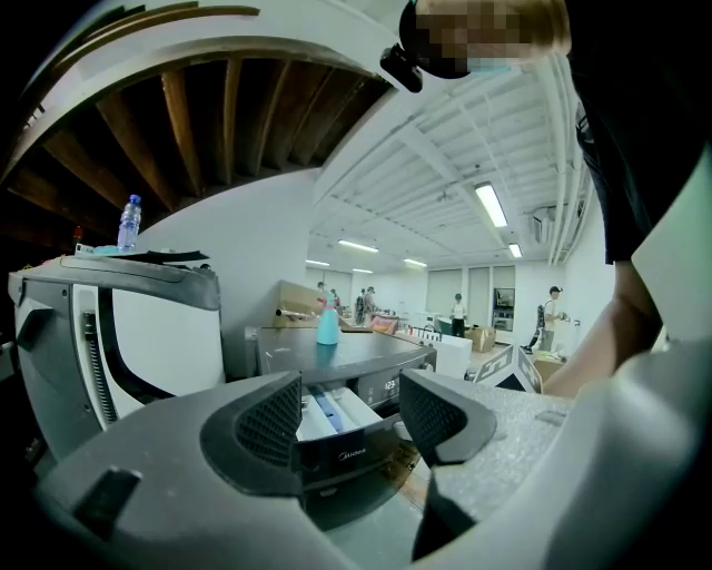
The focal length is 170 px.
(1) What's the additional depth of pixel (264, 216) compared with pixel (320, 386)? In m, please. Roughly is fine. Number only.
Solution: 1.2
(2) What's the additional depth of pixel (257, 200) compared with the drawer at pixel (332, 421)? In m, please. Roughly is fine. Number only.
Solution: 1.2
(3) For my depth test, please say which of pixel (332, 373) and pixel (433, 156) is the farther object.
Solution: pixel (433, 156)
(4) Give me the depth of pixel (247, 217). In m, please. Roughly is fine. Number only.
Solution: 1.4
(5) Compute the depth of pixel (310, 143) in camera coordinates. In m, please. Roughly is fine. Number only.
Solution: 1.3
